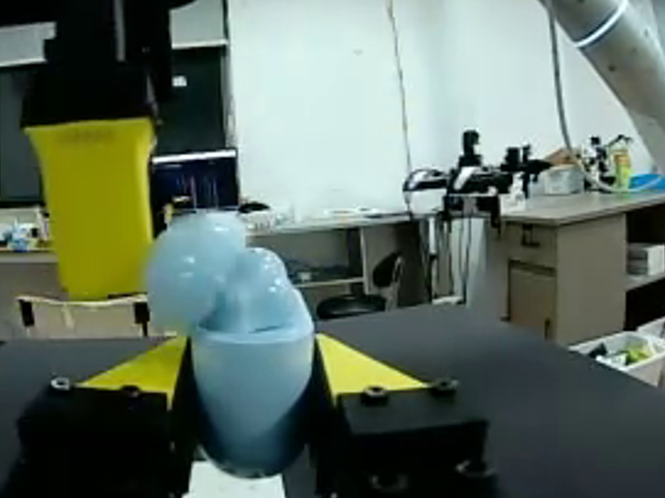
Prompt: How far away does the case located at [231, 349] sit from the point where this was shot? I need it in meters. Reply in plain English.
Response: The range from the camera to the case located at [231, 349] is 0.088 m.

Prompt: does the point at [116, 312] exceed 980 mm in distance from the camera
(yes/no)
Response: yes

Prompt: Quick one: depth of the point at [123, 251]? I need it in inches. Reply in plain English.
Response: In this image, the depth of the point at [123, 251] is roughly 5.2 in.

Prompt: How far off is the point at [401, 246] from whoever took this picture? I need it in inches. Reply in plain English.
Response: From where the picture was taken, the point at [401, 246] is about 112.5 in away.

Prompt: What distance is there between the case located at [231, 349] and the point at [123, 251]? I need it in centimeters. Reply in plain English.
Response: Measured in 3D, the distance from the case located at [231, 349] to the point at [123, 251] is 6.2 cm.

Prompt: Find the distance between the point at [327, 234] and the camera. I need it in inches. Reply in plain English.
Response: In this image, the depth of the point at [327, 234] is roughly 115.3 in.

